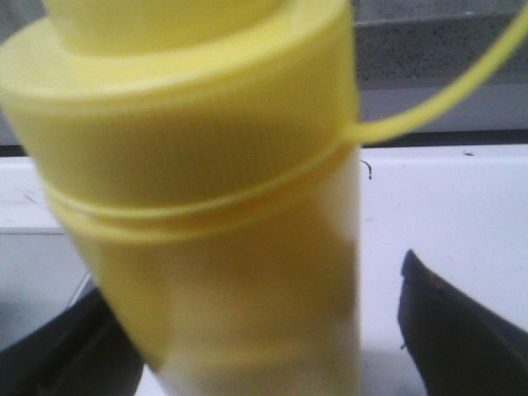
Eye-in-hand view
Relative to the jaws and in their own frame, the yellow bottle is 2 cm to the left, 5 cm up and 1 cm back.
